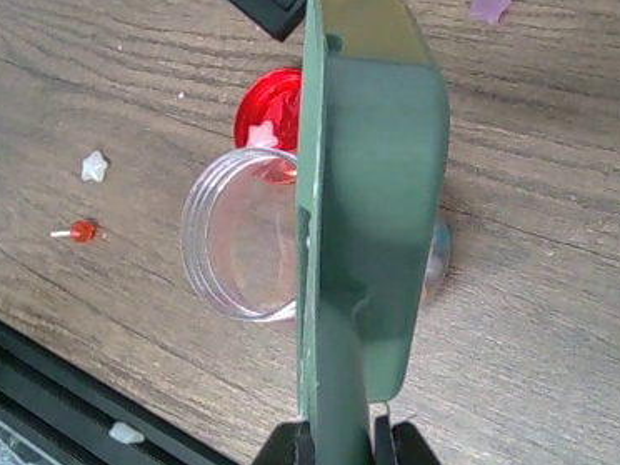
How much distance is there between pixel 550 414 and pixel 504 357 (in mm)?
33

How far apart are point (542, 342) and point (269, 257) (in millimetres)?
144

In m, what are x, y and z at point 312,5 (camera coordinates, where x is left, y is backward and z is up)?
(-0.001, -0.145, 0.051)

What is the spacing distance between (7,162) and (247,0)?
10.41 inches

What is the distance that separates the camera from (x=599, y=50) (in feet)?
0.970

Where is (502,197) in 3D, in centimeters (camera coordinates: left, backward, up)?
(-9.4, -31.4, 1.7)

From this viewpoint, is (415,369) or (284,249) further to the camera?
(415,369)

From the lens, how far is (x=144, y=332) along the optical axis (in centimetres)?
42.0

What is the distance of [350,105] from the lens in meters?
0.104

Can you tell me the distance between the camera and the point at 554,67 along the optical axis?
0.305 m

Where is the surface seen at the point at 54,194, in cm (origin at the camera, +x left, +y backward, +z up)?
(18.3, -47.0, 2.8)

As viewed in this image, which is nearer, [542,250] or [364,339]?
[364,339]

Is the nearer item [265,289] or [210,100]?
[265,289]

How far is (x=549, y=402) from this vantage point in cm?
29.7

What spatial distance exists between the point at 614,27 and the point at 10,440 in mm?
467

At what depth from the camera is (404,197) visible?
10.9 cm

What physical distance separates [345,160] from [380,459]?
4.6 centimetres

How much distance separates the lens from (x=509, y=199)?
0.312 metres

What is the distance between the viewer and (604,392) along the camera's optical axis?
286mm

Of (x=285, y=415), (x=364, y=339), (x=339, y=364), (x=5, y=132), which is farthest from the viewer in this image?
(x=5, y=132)

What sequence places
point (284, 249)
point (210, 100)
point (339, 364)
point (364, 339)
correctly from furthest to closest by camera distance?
point (210, 100)
point (284, 249)
point (364, 339)
point (339, 364)

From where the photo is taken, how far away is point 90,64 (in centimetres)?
46.1

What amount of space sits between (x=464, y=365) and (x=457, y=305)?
29 mm
